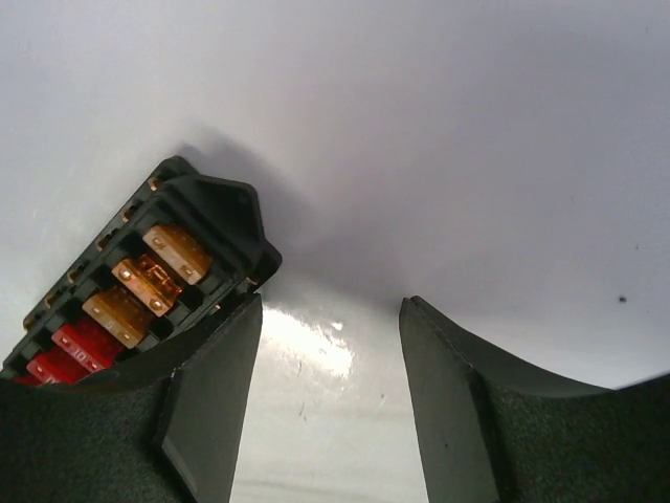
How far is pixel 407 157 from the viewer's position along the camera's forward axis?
0.134 m

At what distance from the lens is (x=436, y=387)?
102mm

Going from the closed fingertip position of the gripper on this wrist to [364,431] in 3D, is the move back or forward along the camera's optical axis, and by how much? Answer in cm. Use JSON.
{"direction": "forward", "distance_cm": 2.3}

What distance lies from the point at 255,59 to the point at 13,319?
144mm

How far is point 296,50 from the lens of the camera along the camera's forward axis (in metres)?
0.126

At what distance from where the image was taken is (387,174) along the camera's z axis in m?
0.136

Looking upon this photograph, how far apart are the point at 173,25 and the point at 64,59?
0.039 meters

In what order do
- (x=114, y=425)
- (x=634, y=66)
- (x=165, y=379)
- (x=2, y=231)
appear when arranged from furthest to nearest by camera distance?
(x=2, y=231) > (x=634, y=66) > (x=165, y=379) > (x=114, y=425)

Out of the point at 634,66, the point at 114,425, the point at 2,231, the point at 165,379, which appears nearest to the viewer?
the point at 114,425

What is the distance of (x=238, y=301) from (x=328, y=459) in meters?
0.092

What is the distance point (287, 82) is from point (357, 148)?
0.099 ft

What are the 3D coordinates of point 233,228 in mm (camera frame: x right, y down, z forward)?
(-34, -8, 134)

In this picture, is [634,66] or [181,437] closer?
[181,437]

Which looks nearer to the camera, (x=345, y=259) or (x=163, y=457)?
(x=163, y=457)

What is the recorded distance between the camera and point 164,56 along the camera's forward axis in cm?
12.9

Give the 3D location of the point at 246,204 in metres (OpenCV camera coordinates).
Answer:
(-0.030, -0.016, 0.136)

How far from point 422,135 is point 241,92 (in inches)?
2.34

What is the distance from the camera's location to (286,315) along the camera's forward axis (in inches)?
6.16

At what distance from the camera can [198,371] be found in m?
0.082

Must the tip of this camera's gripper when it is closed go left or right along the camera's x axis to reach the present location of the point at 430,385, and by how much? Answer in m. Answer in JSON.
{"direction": "right", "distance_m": 0.030}

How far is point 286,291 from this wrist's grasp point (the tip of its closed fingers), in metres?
0.015

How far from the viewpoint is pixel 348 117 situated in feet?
0.430

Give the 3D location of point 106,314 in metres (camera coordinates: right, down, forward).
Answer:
(-0.070, 0.018, 0.123)

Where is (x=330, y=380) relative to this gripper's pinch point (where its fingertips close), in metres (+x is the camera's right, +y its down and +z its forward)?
(0.003, 0.033, 0.016)

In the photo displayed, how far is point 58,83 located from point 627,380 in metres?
0.229

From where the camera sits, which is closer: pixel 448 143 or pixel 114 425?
pixel 114 425

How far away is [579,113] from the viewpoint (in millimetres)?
125
